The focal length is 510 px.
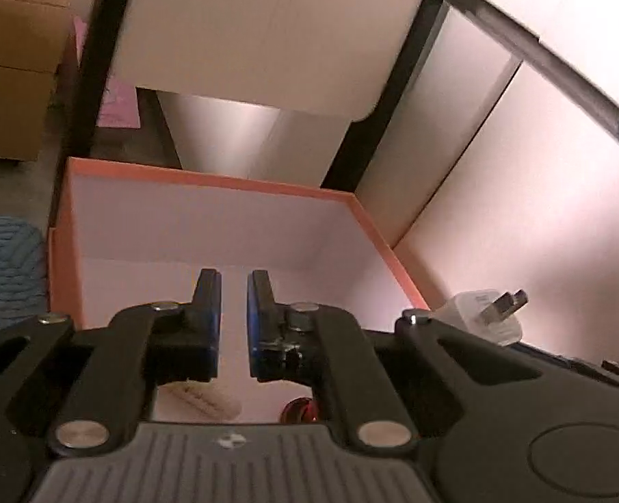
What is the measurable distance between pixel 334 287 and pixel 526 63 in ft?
1.114

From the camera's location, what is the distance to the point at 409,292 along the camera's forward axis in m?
0.535

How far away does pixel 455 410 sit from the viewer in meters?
0.074

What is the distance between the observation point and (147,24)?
0.410 meters

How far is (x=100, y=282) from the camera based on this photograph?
1.550ft

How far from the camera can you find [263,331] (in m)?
0.104

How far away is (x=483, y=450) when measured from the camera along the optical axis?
2.42 inches

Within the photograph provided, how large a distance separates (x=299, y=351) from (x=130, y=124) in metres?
1.336

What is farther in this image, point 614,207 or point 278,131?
point 278,131

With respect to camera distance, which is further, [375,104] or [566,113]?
[375,104]

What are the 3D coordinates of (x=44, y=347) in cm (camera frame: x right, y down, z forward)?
(-4.4, 1.8, 7.8)

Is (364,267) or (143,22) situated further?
(364,267)

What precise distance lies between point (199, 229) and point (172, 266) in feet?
0.173

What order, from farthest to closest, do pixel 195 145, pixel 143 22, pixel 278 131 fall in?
pixel 195 145 → pixel 278 131 → pixel 143 22

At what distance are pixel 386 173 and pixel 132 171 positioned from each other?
0.323 m

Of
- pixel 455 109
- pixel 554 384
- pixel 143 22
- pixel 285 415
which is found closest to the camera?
pixel 554 384

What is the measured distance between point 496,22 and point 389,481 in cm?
56.2

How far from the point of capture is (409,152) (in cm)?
61.4

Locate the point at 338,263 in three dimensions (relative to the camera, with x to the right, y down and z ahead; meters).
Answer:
(0.035, 0.014, 0.618)

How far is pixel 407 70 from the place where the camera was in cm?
57.6

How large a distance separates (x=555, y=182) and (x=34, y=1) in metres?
0.976

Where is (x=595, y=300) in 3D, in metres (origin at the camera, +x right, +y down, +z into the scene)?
(0.278, 0.058, 0.439)

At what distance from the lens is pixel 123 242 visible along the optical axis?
510mm
